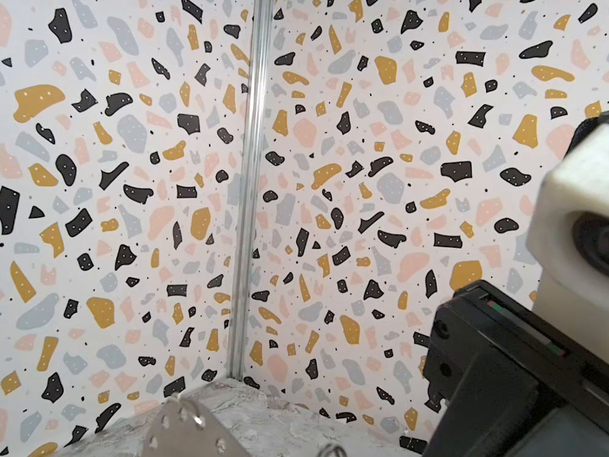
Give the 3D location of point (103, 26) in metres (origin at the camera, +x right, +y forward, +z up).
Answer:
(-0.311, 0.672, 0.289)

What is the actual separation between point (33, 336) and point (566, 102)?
915 millimetres

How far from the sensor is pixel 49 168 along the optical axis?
0.620 metres

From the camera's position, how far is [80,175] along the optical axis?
0.660 m

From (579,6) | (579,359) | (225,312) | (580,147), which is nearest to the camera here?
(580,147)

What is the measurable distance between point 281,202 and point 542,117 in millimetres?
539

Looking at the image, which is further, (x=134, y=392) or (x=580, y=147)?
(x=134, y=392)

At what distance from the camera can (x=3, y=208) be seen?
1.882ft

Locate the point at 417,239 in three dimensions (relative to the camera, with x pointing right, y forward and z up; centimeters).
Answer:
(22.2, 80.4, -2.5)

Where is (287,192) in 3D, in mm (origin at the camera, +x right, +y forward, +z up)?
(-38, 951, 72)

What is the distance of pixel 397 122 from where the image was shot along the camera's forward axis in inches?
32.92

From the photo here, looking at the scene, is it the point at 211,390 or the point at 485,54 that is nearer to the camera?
the point at 485,54

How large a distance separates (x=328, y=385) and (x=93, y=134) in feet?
2.066

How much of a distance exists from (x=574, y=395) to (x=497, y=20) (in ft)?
2.620

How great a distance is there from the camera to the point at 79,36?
644 mm

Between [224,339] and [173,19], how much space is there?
0.632 m

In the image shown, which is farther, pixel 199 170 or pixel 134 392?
pixel 199 170

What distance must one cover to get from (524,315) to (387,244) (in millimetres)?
692

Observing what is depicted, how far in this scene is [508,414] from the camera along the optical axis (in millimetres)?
119

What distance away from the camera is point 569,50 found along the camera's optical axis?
70.0 centimetres

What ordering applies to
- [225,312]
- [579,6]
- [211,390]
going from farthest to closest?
[225,312] > [211,390] > [579,6]

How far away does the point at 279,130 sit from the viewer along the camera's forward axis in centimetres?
96.1

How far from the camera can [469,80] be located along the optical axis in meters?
0.776
